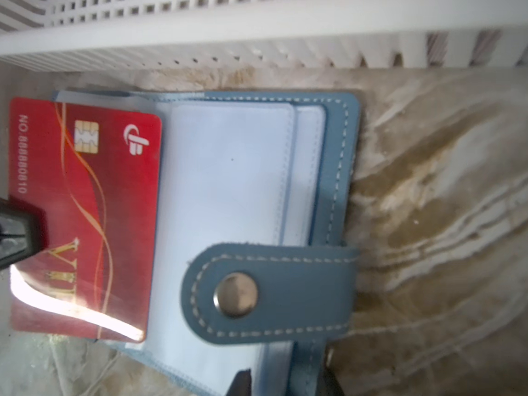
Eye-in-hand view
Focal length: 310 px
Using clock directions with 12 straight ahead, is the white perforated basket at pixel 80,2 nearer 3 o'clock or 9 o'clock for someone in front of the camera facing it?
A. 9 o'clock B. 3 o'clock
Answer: B
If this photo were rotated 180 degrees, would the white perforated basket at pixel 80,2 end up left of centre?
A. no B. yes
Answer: A
